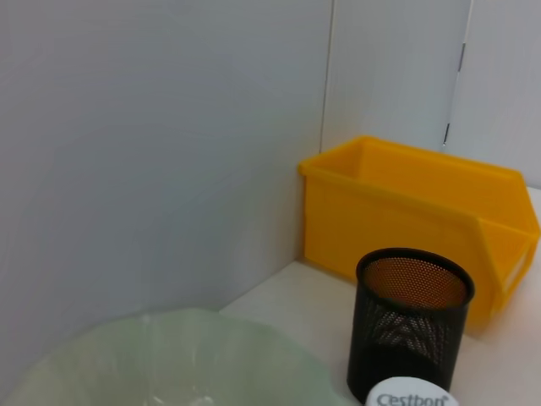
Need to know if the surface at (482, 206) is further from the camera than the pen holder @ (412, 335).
yes
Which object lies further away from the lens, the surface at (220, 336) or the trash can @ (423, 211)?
the trash can @ (423, 211)
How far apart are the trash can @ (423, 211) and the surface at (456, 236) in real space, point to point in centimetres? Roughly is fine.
4 centimeters
